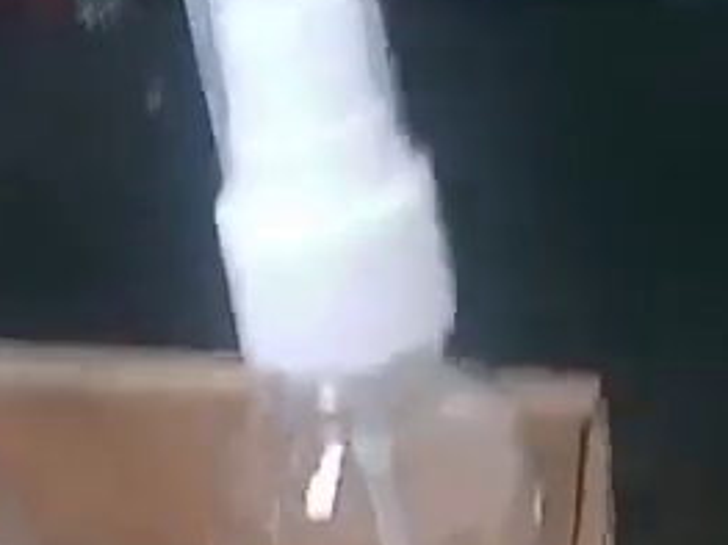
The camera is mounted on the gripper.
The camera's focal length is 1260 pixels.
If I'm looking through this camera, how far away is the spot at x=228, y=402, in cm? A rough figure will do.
Its depth is about 23 cm.
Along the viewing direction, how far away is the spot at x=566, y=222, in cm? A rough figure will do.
Depth: 33 cm.
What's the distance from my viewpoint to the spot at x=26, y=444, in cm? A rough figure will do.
Roughly 24 cm.
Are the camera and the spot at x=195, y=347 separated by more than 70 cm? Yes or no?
No.
